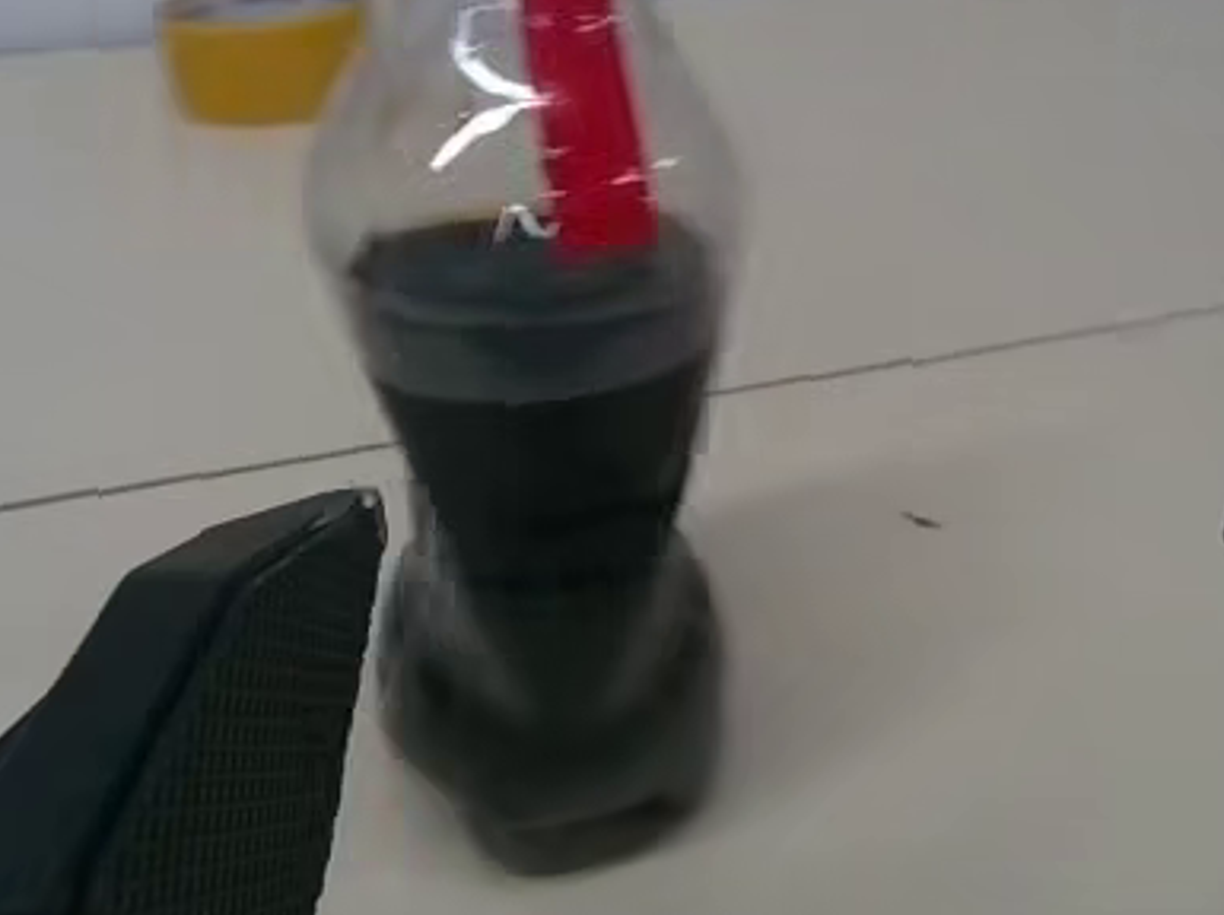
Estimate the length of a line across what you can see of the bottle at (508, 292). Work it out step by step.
Actual size ≈ 4.6 cm
Edge pixels: (335, 292), (723, 292)
Size in pixels = 723 − 335 = 388 px
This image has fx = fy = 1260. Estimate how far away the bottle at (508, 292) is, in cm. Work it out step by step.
Distance from the camera = focal length × actual size / size in pixels = 1260 × 4.6 / 388 = 14.9 cm
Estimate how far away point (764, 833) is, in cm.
19.4
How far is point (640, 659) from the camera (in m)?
0.173
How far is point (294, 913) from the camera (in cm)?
8.1
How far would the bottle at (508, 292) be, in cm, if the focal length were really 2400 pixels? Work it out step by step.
Distance from the camera = focal length × actual size / size in pixels = 2400 × 4.6 / 388 = 28.5 cm
